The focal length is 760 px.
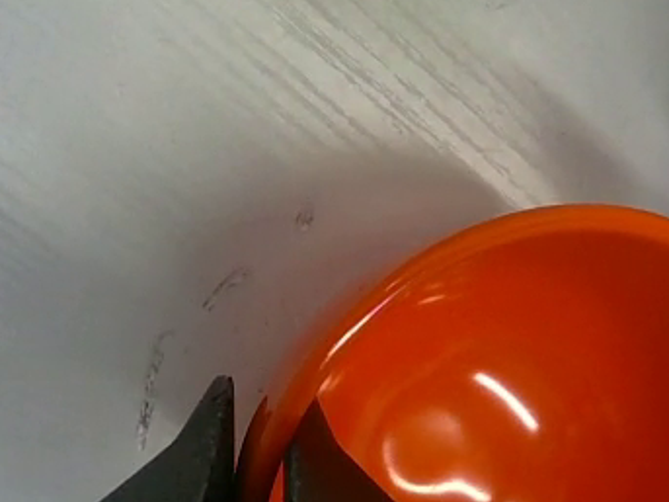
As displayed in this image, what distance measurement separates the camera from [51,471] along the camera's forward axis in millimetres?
161

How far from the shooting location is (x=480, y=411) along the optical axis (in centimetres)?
16.5

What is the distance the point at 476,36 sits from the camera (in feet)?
0.536

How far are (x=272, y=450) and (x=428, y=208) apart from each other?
0.252ft

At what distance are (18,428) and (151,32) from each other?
3.39 inches

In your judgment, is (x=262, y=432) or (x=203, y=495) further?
(x=262, y=432)

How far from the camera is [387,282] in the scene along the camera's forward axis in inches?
4.33

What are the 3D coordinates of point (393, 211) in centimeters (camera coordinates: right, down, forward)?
(1.2, -0.8, 16.7)

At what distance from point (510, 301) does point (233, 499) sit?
0.072 meters

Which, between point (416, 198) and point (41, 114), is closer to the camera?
point (41, 114)

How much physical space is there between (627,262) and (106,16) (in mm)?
105

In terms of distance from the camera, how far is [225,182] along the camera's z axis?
15.7cm

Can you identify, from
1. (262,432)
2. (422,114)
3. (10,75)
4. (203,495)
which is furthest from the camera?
(422,114)

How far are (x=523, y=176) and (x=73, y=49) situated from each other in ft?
0.323

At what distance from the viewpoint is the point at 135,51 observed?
0.147m

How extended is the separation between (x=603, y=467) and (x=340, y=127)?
0.303ft

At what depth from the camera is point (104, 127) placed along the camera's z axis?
0.148 m

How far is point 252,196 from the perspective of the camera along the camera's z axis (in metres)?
0.159

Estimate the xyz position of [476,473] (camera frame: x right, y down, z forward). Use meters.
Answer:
(0.031, 0.049, 0.166)

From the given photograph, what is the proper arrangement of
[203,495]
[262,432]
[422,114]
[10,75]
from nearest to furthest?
1. [203,495]
2. [262,432]
3. [10,75]
4. [422,114]

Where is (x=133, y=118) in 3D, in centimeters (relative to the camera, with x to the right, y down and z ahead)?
(-3.9, -2.6, 14.9)

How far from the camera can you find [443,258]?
4.41 inches
